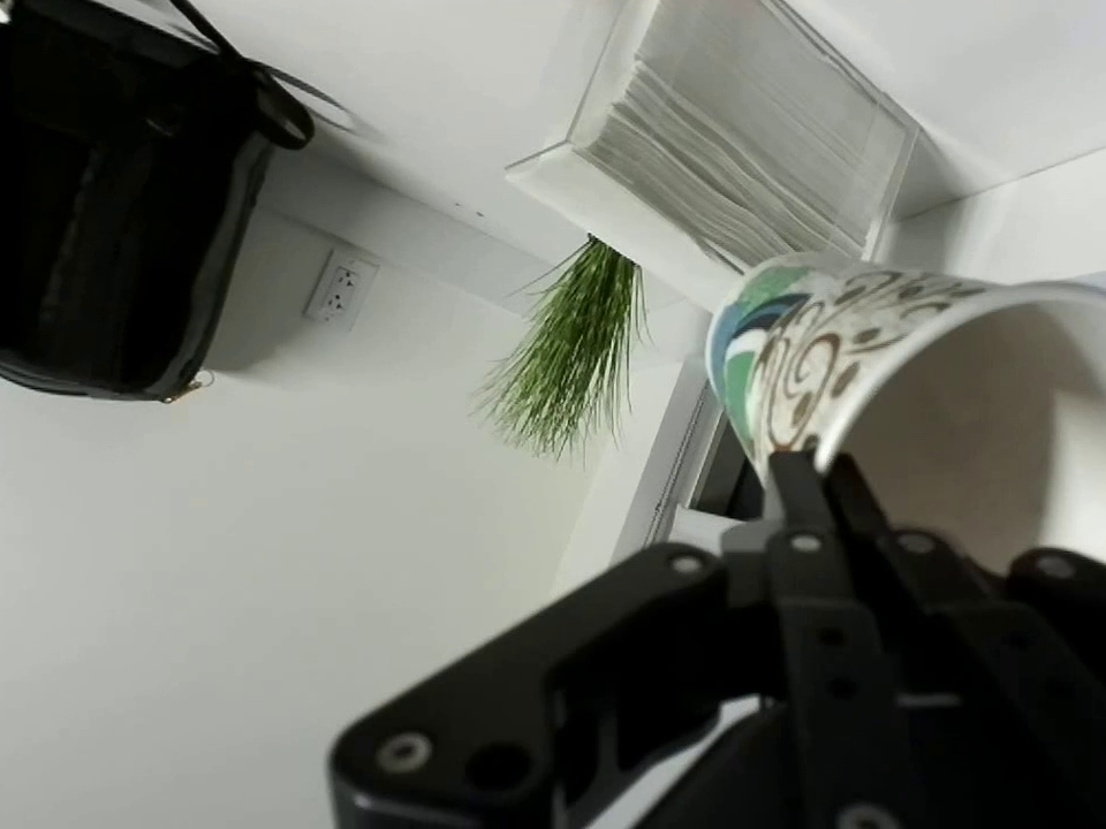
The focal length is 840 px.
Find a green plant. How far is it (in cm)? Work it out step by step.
Location: (554, 389)
Endpoints: (531, 327), (625, 382)
Size in the image = sqrt((625 - 531)^2 + (382 - 327)^2) = 109 px
Physical size ≈ 11.9 cm
Depth = focal length * physical size / size in the image = 840 * 11.9 / 109 = 91.7 cm
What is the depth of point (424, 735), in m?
0.086
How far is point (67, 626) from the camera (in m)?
1.062
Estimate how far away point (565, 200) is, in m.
0.561
